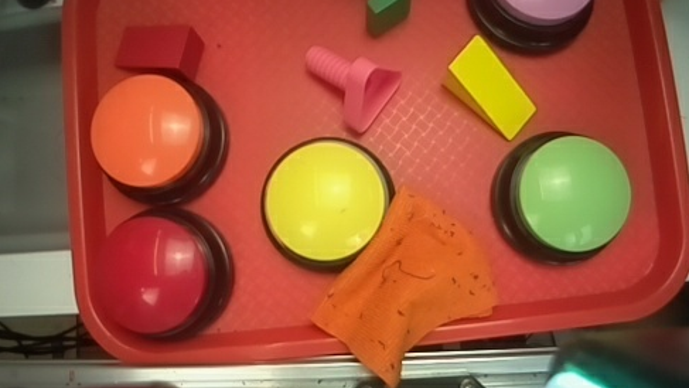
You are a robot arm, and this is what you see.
| d(the bolt at pixel column 355, row 85, the tray at pixel column 85, row 152) (centimetres) | 18.6 |
| the yellow wedge at pixel column 490, row 88 width (real) (centimetres) | 3.4 |
| the yellow wedge at pixel column 490, row 88 maximum length (centimetres) | 6.4 |
| sensor-to-tray at pixel column 85, row 152 distance (centimetres) | 30.1 |
| depth of the bolt at pixel column 355, row 85 (centimetres) | 27.2 |
